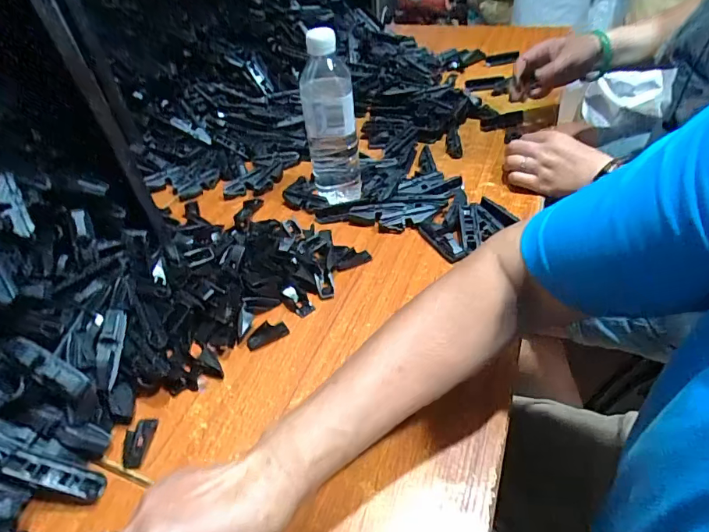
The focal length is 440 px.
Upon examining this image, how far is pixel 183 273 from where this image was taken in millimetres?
488

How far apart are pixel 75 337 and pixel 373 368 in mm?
266

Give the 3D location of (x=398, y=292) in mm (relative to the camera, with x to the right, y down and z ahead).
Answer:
(48, 28, 478)

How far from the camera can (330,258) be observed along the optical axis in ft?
1.653

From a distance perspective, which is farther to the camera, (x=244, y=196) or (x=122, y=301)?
(x=244, y=196)

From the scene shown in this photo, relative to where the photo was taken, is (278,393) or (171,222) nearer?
(278,393)

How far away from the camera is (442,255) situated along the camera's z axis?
1.678 feet

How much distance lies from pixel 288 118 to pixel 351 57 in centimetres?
21.2

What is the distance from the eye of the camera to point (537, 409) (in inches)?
18.28

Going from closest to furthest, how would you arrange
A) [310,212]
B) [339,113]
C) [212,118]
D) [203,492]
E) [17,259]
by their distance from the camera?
1. [203,492]
2. [17,259]
3. [339,113]
4. [310,212]
5. [212,118]

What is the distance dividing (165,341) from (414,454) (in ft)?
0.829

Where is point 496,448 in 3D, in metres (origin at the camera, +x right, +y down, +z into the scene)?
(0.111, 0.143, 0.344)

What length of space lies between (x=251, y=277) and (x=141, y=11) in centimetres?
57.8

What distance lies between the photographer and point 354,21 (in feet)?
3.190

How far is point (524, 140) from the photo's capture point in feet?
1.950

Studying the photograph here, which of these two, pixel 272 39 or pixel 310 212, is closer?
pixel 310 212

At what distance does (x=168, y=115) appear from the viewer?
0.731 meters

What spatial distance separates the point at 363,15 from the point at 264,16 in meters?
0.224

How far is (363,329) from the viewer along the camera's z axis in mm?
443

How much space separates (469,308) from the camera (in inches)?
12.01

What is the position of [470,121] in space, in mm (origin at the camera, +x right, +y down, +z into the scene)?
(201, -249, 758)

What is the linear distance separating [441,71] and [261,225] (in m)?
0.591

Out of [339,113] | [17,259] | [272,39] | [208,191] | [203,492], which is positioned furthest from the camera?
[272,39]
